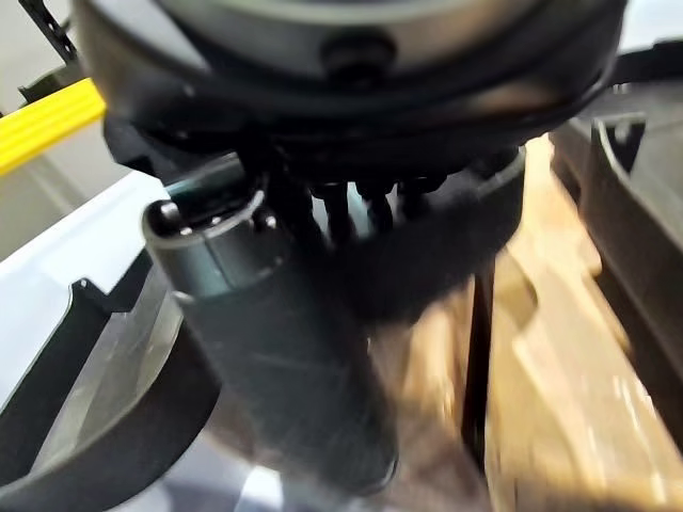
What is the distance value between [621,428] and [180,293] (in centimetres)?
12.4

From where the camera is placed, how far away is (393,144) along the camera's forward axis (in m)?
0.066

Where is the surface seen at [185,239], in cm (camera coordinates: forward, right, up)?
(5.9, -2.8, 0.5)

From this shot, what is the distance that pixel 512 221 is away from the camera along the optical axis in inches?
4.08

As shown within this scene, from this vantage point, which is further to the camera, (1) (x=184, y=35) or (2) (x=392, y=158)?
(2) (x=392, y=158)

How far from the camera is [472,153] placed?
0.071m

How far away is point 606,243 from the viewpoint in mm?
92

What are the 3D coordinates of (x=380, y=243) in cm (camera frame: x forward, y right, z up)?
(9.5, 1.2, 0.6)

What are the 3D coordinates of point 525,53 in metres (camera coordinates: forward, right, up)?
(0.050, 0.029, 0.033)

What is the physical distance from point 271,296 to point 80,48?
5.4 centimetres

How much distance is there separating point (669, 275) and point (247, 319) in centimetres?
10.0

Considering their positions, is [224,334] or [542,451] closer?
[224,334]

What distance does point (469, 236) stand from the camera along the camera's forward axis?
0.333 feet

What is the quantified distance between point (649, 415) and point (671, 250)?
0.053 meters

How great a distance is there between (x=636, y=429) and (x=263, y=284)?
113mm

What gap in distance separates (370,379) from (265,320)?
0.039 metres

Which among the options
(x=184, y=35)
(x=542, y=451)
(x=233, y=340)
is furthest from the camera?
(x=542, y=451)

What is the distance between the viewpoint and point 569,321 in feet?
0.375

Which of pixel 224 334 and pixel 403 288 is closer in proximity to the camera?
pixel 224 334

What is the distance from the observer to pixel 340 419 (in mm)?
86

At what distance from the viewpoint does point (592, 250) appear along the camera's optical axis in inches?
5.27

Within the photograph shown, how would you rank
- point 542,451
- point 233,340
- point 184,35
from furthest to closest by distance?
point 542,451 → point 233,340 → point 184,35

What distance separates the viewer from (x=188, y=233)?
62 mm
